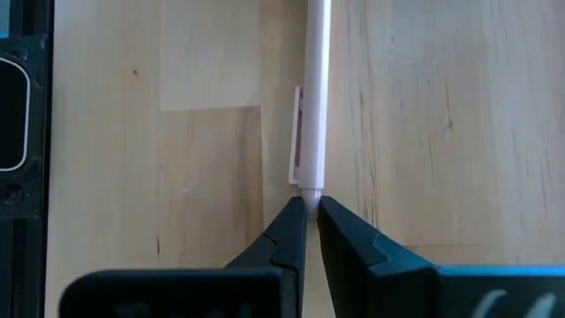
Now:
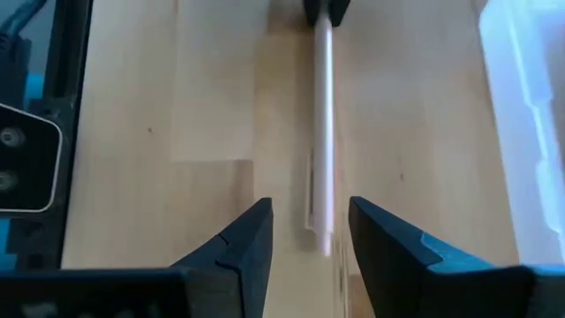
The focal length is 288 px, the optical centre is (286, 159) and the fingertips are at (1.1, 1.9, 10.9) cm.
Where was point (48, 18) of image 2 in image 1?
out of view
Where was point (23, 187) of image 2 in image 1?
out of view
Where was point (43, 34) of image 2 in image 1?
out of view
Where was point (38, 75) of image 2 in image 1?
out of view
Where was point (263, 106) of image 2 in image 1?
[270, 39]
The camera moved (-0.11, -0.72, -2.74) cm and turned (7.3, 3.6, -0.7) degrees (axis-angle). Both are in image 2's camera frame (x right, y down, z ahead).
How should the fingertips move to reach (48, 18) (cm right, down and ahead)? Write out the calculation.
Match in image 1: out of view, so can't triangulate
Estimated depth ~ 15.8 cm
Right of the camera ~ -13.2 cm
Down from the camera ~ -7.9 cm
Offset = (right, down, depth) - fingertips = (-13.2, -7.9, 15.8) - (1.1, 1.9, 10.9) = (-14.3, -9.8, 4.9) cm
Would the fingertips close on that exact spot? no
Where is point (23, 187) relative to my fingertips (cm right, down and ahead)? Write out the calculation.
Match in image 1: out of view, so can't triangulate
Estimated depth ~ 11.7 cm
Right of the camera ~ -10.9 cm
Down from the camera ~ 1.1 cm
Offset = (right, down, depth) - fingertips = (-10.9, 1.1, 11.7) - (1.1, 1.9, 10.9) = (-12.0, -0.8, 0.8) cm
Would the fingertips close on that exact spot? no
